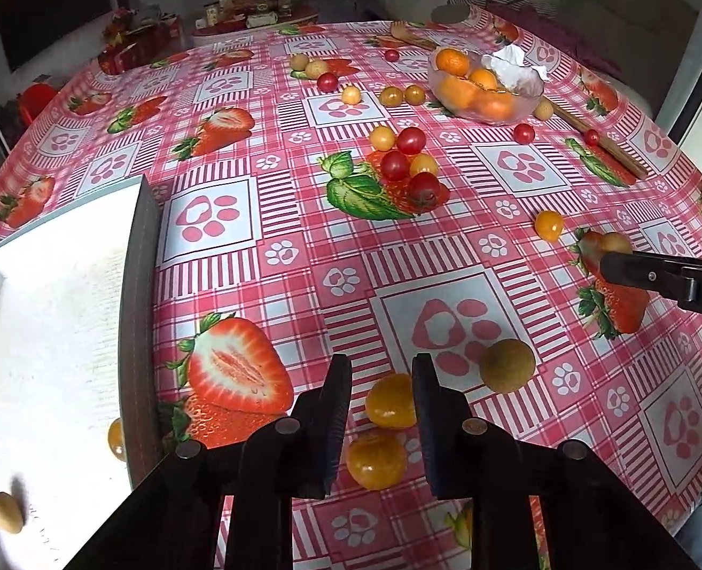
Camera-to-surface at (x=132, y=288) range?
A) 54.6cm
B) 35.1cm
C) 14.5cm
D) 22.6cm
C
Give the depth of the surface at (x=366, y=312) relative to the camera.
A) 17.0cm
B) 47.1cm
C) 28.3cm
A
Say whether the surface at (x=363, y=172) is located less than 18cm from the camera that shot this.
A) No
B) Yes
A
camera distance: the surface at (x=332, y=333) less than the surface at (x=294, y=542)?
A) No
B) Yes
A
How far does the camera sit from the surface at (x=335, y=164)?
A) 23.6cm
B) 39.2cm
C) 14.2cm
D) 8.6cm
A
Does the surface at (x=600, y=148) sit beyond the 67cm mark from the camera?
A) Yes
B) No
B
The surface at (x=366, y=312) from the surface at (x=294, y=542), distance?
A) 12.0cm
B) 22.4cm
A
